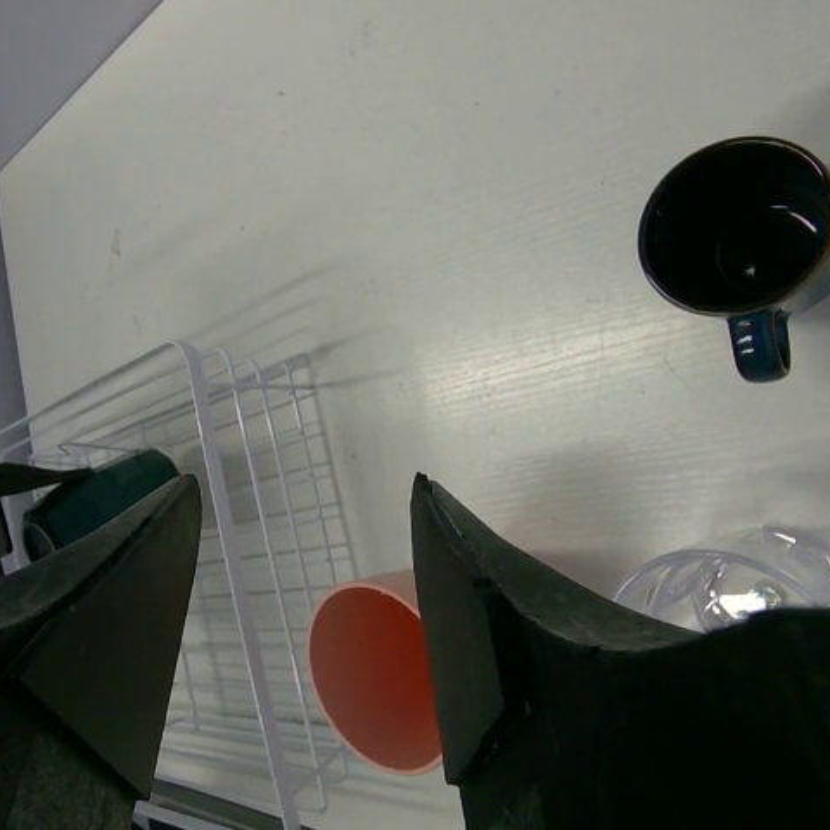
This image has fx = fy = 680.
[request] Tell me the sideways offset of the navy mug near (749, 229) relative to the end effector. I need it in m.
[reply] Roughly 0.191 m right.
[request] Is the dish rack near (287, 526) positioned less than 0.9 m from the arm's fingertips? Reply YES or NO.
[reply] YES.
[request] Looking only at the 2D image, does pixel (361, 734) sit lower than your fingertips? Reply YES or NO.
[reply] YES.
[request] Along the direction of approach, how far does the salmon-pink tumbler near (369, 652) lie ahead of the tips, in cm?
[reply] Close to 4.6 cm.
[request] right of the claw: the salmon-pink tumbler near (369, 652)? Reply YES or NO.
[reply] YES.
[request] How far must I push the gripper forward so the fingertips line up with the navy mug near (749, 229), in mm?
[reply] 172 mm from the fingertips.
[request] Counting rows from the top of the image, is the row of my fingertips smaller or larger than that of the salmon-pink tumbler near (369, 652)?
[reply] The row number is smaller for the fingertips.
